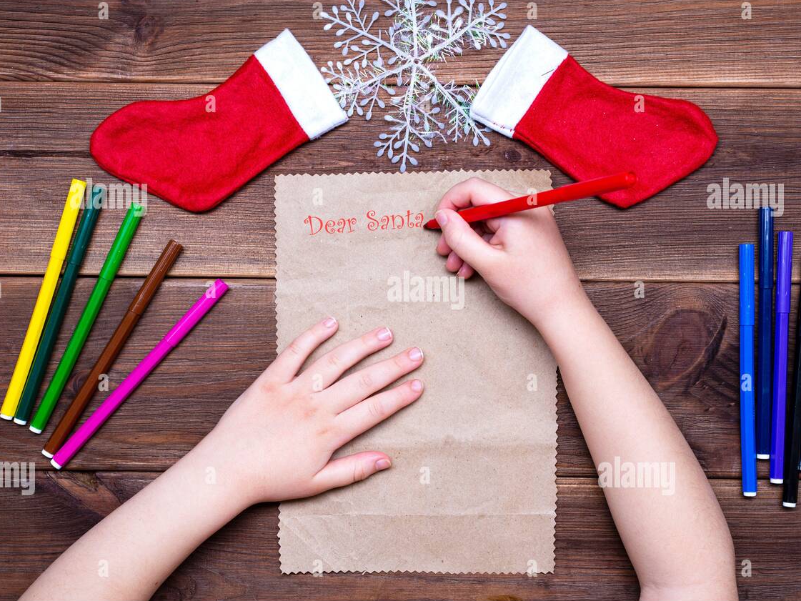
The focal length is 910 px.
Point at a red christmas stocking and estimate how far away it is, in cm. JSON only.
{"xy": [221, 128], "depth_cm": 51.9}
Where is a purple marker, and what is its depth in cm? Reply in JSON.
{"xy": [781, 353], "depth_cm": 50.6}
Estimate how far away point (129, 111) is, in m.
0.517
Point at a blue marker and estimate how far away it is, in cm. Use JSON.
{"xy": [747, 365], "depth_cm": 51.0}
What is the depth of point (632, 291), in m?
0.516
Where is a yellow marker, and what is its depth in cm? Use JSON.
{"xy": [43, 297], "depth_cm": 51.2}
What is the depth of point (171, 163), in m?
0.519
